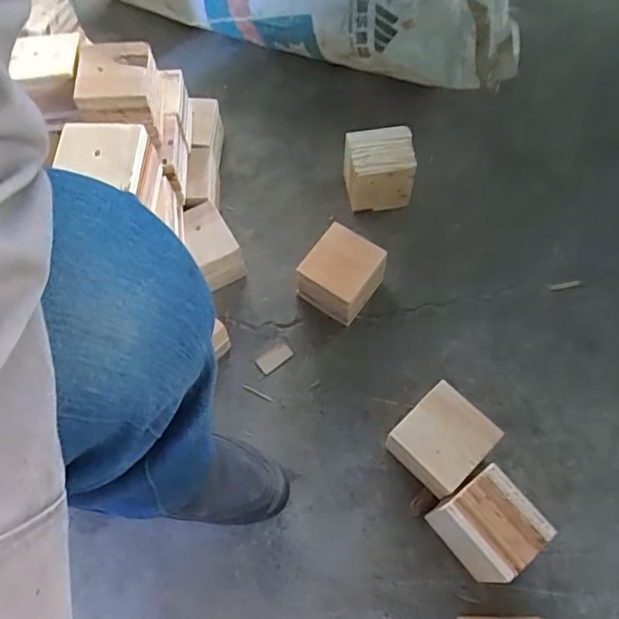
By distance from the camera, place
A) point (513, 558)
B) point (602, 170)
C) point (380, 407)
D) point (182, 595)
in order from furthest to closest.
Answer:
1. point (602, 170)
2. point (380, 407)
3. point (182, 595)
4. point (513, 558)

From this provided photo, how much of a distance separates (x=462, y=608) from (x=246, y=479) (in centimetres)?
28.6

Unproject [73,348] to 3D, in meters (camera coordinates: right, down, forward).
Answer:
(-0.096, 0.016, 0.212)

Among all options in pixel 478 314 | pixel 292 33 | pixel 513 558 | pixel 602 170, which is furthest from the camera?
pixel 292 33

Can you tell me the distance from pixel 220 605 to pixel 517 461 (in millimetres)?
404

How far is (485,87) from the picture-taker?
91.5 centimetres

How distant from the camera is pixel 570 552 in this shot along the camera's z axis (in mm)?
621

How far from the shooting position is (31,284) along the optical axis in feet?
0.612

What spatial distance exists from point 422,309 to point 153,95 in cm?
46.2

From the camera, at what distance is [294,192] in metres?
0.889

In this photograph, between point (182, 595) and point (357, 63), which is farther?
point (357, 63)

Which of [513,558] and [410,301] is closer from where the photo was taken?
[513,558]

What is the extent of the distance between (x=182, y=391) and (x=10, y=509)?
0.412ft

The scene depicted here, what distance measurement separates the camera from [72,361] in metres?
0.213

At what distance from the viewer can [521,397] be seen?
709 millimetres

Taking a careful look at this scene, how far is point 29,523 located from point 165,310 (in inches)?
4.27

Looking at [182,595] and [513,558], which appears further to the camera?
[182,595]

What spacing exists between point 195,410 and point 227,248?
1.289ft

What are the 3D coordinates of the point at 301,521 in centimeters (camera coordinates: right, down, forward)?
(-0.9, 25.8, 63.3)

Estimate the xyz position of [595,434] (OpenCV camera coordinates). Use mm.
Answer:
(376, 164, 687)

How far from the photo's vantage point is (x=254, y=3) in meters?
1.054

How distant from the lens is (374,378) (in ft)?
2.360

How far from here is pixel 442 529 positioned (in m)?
0.624
